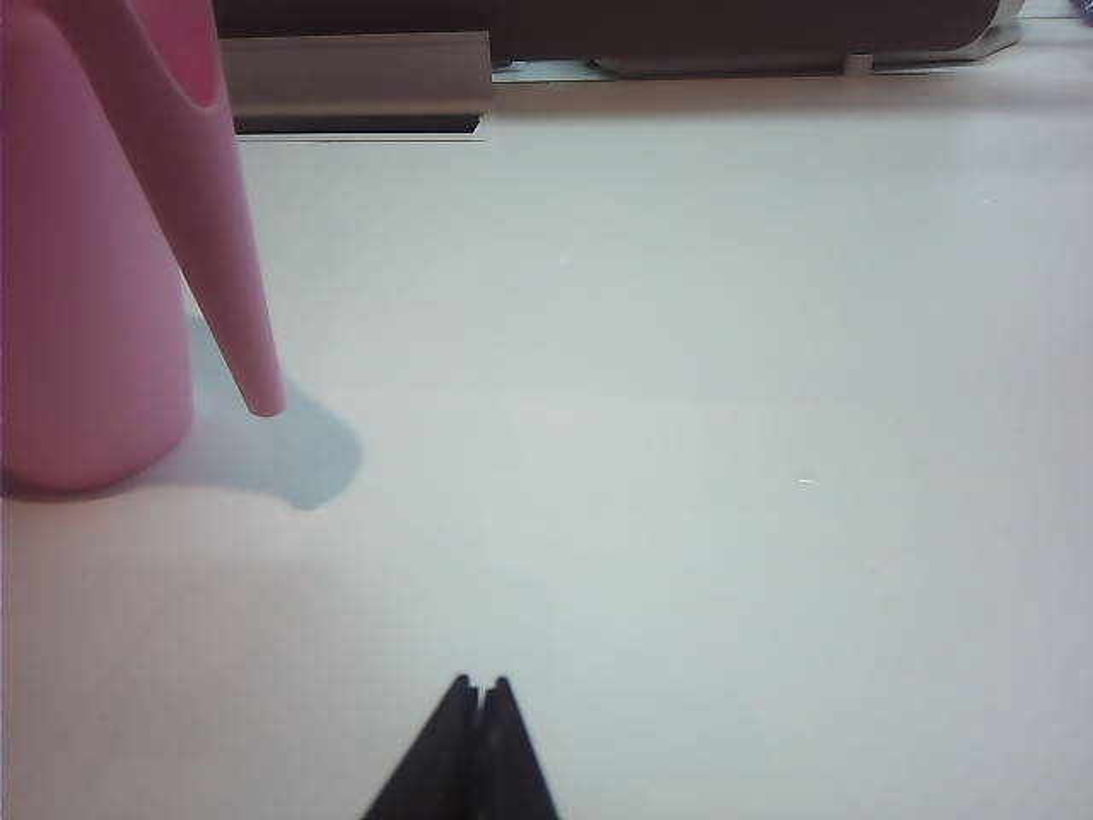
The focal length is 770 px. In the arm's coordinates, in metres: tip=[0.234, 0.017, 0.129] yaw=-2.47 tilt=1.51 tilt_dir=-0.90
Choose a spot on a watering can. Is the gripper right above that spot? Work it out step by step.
Watering can: pixel (94, 291)
Going straight down, the gripper lands: below the picture
Error right in the picture ≈ -0.147 m
Error up in the picture ≈ 0.173 m
Picture right, in the arm's axes = (cos(yaw), sin(yaw)) = (cos(-2.47), sin(-2.47)) = (-0.783, -0.622)
Picture up, in the arm's axes = (-sin(yaw), cos(yaw)) = (0.622, -0.783)
Move = error right × picture right + error up × picture up = -0.147 × (-0.783, -0.622) + 0.173 × (0.622, -0.783) = (0.223, -0.044) m
Goal = tip + move = (0.234, 0.017) + (0.223, -0.044) = (0.457, -0.027) m
Length of the move = √(0.223² + (-0.044)²) = 0.227 m
Lined up (within 0.02 m)? 0.227 ≥ 0.02, so no
